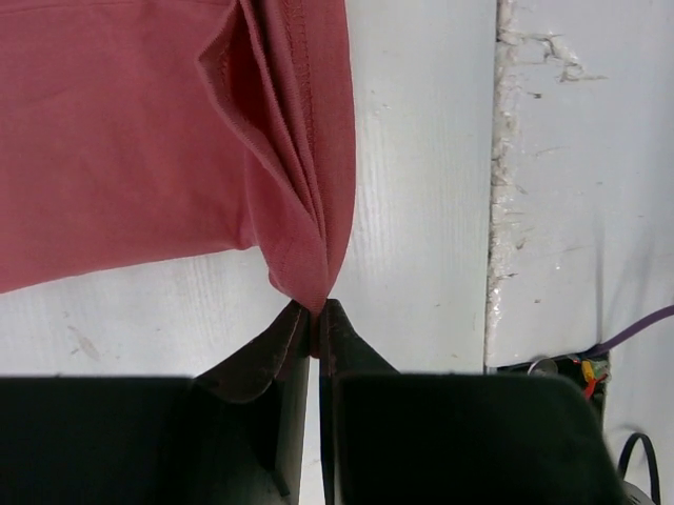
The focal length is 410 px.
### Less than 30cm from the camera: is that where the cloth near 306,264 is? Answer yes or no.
yes

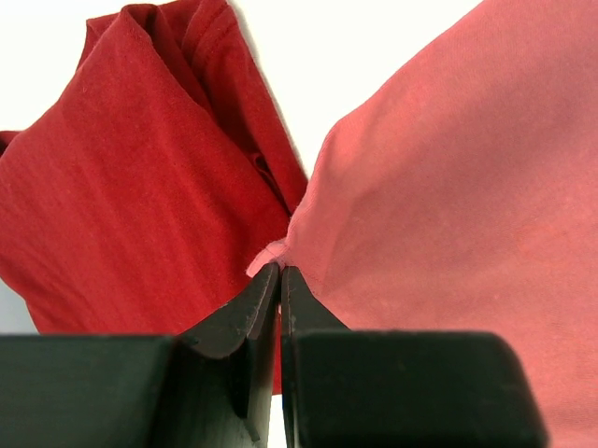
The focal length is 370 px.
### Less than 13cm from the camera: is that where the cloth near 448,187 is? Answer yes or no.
no

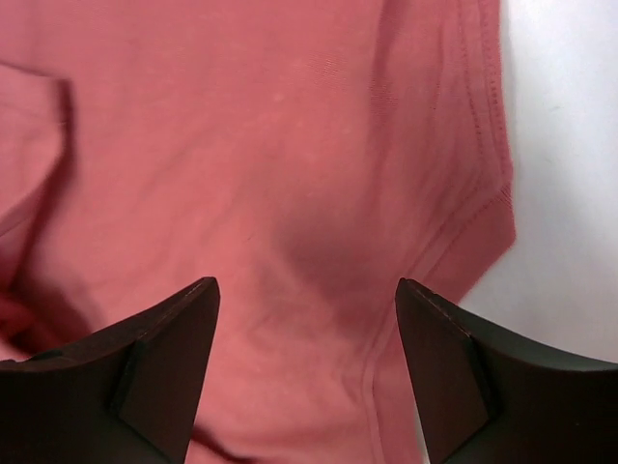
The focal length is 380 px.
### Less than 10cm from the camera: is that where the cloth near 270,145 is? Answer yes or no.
no

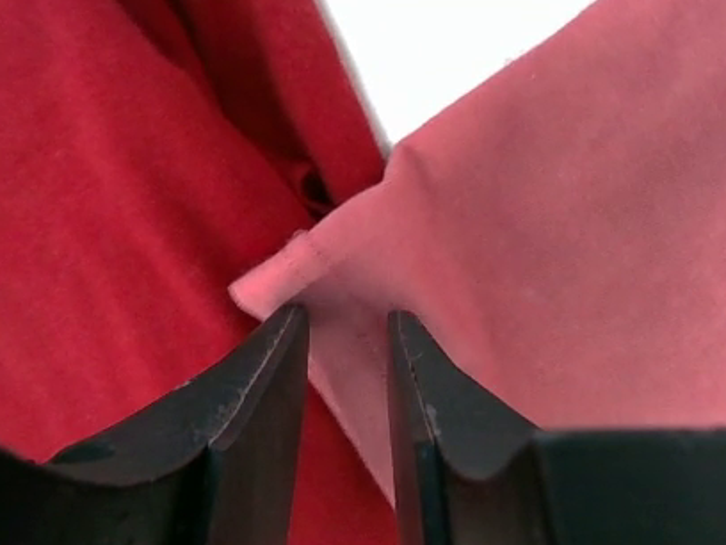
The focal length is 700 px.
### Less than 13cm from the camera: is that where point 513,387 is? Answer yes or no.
no

